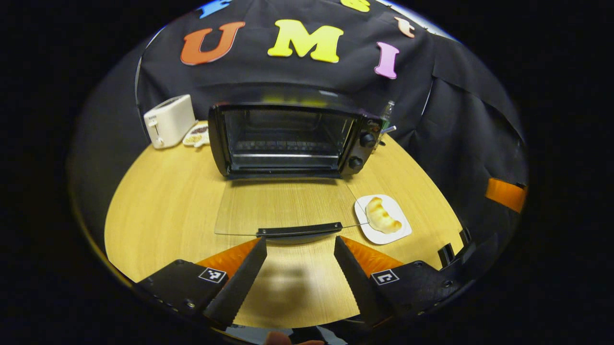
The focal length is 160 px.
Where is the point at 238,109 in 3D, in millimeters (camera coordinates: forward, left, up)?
(215, 112, 128)

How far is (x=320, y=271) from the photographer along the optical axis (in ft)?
0.68

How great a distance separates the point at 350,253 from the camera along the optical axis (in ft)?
0.36

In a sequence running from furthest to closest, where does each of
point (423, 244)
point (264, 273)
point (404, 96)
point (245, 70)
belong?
point (404, 96), point (245, 70), point (423, 244), point (264, 273)

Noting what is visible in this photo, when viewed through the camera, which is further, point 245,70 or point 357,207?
point 245,70

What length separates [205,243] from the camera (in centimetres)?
20.8

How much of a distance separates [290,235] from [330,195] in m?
0.16

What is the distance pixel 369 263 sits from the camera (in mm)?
90

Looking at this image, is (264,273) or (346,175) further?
(346,175)

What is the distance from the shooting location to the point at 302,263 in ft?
0.71

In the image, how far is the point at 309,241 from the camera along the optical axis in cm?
24.8

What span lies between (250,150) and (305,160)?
133 mm

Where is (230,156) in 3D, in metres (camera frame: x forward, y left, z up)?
(0.306, 0.165, 0.050)

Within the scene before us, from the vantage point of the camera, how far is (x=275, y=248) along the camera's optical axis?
0.762 feet

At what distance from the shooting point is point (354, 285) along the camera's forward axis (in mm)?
79

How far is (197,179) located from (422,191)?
26.19 inches

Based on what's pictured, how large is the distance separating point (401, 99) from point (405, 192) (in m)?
0.75

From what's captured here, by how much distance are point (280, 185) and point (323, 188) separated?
100mm

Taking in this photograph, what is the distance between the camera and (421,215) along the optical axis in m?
0.32

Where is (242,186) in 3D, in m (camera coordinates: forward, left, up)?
(0.328, 0.145, -0.026)

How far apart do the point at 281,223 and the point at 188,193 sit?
232 millimetres

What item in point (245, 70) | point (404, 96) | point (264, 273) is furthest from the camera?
point (404, 96)

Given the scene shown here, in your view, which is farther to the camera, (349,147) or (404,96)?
(404,96)
